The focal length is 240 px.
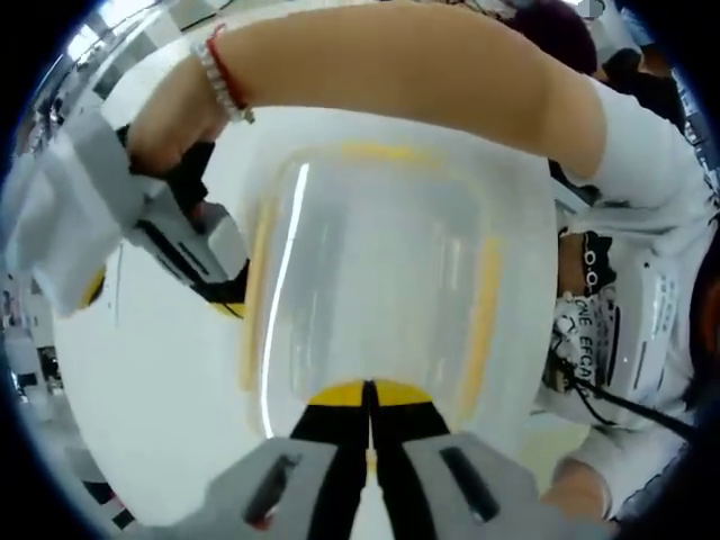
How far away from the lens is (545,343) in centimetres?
19.2

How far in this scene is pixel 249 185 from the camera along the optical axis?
0.676 feet

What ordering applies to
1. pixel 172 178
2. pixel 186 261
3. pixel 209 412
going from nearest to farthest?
1. pixel 172 178
2. pixel 186 261
3. pixel 209 412

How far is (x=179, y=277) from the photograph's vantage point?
0.398 ft

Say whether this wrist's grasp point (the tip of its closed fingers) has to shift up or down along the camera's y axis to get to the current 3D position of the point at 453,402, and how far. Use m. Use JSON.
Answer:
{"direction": "down", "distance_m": 0.077}

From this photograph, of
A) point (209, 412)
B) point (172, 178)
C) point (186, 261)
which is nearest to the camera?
point (172, 178)

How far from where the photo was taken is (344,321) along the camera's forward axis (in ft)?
0.641

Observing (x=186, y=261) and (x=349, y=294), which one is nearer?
(x=186, y=261)

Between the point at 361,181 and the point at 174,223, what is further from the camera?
the point at 361,181

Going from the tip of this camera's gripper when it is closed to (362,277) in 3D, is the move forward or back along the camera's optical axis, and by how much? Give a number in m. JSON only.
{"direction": "forward", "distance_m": 0.074}

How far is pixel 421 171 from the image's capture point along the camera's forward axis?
0.206 metres

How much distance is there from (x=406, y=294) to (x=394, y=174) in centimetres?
10.8

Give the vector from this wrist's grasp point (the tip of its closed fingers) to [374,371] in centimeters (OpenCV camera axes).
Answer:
(1.1, 3.8, 6.7)

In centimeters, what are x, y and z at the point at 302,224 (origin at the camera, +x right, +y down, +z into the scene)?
(-5.5, -3.9, 20.2)

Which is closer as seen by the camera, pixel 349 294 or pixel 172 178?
pixel 172 178

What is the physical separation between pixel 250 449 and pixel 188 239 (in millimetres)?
240

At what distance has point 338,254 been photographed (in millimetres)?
200

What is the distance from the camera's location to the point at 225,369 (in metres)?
0.191

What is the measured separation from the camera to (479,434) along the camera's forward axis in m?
0.185

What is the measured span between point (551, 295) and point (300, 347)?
0.261 metres

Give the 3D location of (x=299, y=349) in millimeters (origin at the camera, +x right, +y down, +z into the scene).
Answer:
(-56, 70, 193)

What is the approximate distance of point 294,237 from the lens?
7.91 inches

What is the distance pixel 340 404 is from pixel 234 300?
91 mm

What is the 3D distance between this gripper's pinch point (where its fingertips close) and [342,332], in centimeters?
7.2

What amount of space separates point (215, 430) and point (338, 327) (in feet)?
0.665

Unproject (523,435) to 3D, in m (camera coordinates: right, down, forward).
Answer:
(0.193, 0.203, 0.183)

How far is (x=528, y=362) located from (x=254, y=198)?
324 millimetres
